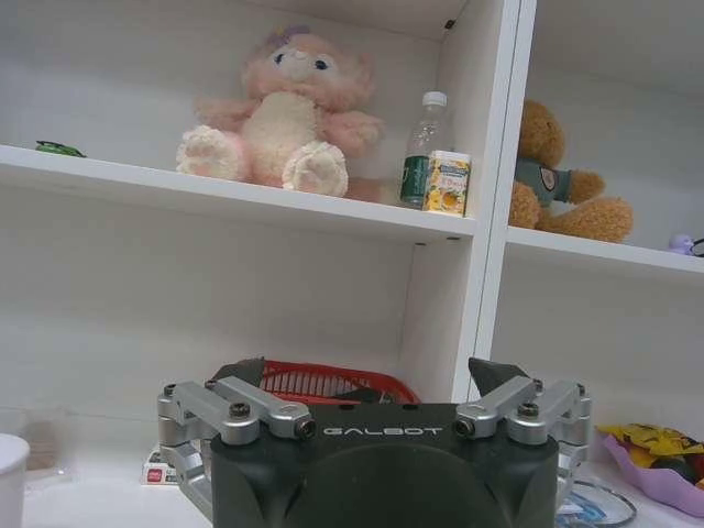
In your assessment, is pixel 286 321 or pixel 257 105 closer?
pixel 257 105

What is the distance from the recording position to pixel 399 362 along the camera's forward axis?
0.696m

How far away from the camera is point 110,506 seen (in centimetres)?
43.3

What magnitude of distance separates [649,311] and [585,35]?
18.92 inches

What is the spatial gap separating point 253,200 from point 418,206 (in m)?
0.224

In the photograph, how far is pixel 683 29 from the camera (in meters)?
0.598

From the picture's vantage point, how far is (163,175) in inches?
16.95

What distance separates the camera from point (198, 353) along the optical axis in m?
0.665

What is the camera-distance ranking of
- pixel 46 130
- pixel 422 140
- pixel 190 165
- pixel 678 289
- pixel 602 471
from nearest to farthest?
1. pixel 190 165
2. pixel 422 140
3. pixel 46 130
4. pixel 602 471
5. pixel 678 289

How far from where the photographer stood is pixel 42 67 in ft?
2.092

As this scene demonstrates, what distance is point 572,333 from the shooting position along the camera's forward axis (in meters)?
0.744

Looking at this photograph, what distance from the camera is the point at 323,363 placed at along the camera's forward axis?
0.689 metres

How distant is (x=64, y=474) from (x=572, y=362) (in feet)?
2.491

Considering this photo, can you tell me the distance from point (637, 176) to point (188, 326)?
812mm

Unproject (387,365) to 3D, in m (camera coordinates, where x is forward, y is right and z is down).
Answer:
(0.701, 0.066, 0.162)

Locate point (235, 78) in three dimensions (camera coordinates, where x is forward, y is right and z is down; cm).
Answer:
(67.0, -17.4, -29.4)

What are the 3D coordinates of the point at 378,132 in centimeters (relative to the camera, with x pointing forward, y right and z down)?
(56.9, 4.2, -17.7)

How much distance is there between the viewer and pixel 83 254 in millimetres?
646

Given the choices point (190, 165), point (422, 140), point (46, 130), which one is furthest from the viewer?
point (46, 130)

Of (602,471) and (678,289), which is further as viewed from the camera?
(678,289)

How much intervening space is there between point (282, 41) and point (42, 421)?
0.618m

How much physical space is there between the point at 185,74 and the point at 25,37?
233 millimetres

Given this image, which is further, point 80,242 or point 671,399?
point 671,399
